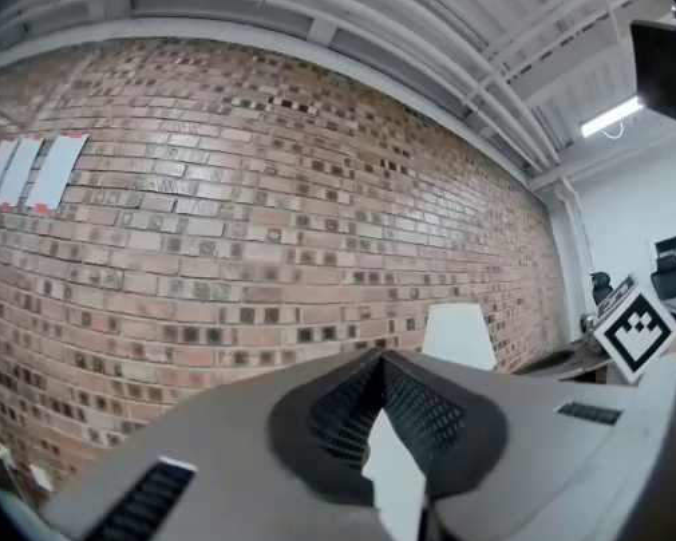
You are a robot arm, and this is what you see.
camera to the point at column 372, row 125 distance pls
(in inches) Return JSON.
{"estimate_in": 33.2}
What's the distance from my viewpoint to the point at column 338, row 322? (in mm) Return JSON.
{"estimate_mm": 647}
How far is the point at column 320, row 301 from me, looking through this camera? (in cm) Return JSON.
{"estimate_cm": 63.9}
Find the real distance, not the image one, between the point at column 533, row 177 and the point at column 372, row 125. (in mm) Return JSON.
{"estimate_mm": 2379}
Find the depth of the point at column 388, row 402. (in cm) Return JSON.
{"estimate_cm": 9.6}
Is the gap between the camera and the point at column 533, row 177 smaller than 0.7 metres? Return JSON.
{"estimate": false}
